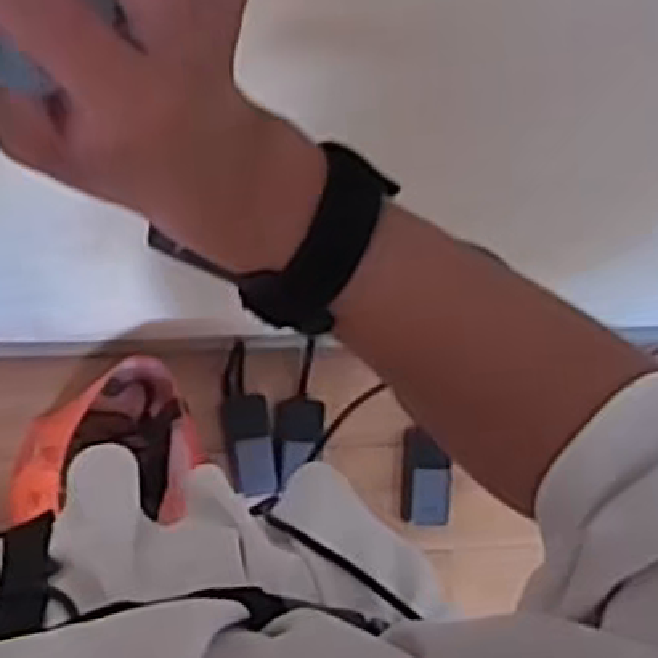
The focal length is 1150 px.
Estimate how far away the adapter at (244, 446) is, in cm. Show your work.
Edges: (242, 393), (254, 499)
Physical size ≈ 13.7 cm
Apparent size = sqrt((254 - 242)^2 + (499 - 393)^2) = 107 px
Distance from the camera = focal length * physical size / apparent size = 1150 * 13.7 / 107 = 147.2 cm
